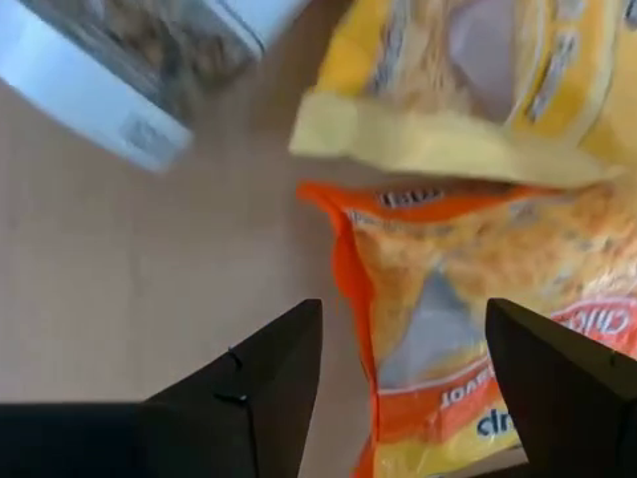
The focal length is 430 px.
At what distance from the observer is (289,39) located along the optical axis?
12.5 centimetres

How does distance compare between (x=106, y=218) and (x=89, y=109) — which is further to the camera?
(x=106, y=218)

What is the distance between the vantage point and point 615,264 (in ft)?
0.412

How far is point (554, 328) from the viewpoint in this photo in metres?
0.081

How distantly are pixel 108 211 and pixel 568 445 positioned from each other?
123 millimetres

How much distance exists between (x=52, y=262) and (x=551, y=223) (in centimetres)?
14.2

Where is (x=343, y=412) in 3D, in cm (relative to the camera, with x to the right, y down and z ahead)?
(1.0, 7.1, 17.5)

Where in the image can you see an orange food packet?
(506, 292)

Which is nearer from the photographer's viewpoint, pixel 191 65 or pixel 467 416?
pixel 191 65

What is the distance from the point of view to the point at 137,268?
0.133m

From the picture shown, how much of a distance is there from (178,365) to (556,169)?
135mm

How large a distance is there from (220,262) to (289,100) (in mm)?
55

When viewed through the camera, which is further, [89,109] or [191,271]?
[191,271]

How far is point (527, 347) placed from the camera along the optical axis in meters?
0.080

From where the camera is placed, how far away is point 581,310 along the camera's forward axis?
128 millimetres

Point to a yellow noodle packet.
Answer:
[519,80]

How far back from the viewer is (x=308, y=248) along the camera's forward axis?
0.148m

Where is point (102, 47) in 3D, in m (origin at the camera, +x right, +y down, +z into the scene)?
(-0.037, -0.033, 0.077)

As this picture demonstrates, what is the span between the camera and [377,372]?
120 millimetres
